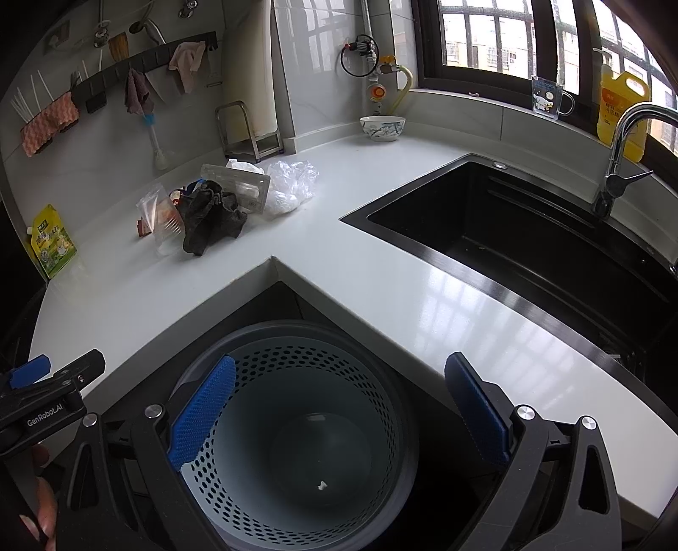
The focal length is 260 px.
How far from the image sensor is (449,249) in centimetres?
55.6

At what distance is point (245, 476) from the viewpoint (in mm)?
303

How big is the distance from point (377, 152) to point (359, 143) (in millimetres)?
102

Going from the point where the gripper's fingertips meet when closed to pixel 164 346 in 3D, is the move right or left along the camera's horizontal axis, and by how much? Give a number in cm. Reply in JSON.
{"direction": "left", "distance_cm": 18.5}

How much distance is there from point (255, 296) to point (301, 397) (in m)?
0.191

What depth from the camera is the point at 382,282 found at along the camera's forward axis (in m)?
0.233

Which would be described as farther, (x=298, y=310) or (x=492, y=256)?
(x=492, y=256)

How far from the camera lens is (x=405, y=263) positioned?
24.7 centimetres

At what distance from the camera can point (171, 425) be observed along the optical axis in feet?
0.200

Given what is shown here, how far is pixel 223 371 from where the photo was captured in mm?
100

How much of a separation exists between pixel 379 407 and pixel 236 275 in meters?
0.217

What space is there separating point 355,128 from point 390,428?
73.1 centimetres

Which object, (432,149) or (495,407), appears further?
(432,149)

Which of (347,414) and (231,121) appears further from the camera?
(231,121)

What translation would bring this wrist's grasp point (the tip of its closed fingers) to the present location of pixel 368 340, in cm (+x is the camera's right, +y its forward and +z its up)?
(2.2, 8.7, -0.6)

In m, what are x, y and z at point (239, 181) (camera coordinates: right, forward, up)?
(-0.146, 0.334, 0.155)

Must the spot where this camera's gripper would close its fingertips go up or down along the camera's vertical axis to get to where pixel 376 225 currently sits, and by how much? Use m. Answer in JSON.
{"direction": "up", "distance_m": 0.112}

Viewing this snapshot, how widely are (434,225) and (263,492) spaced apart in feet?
1.792

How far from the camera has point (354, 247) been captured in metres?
0.272

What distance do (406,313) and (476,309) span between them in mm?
62

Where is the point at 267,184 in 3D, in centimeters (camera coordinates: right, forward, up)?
(-9.2, 30.0, 13.2)

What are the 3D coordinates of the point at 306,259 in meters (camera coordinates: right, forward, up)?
(-0.035, 0.266, 0.030)

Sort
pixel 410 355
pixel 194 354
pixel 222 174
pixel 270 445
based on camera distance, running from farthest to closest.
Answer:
pixel 270 445
pixel 222 174
pixel 194 354
pixel 410 355

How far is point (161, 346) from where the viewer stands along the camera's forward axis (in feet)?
0.719

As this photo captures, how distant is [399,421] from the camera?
20.8 cm

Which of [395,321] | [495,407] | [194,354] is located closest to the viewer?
[495,407]

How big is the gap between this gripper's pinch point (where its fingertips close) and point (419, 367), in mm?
77
